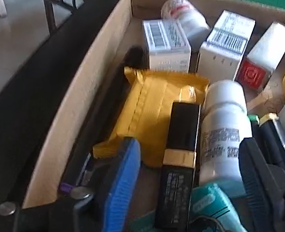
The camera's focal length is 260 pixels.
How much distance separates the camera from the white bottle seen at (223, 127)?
Depth: 14.8 cm.

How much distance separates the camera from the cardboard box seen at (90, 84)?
Depth: 19.4 cm.

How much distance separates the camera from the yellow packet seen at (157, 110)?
Depth: 16.1 cm.

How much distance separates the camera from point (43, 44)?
Depth: 25.0 cm.

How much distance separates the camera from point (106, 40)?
Depth: 21.7 cm.

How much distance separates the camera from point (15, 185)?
Depth: 15.9 cm.

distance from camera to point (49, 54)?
Depth: 24.0 cm.

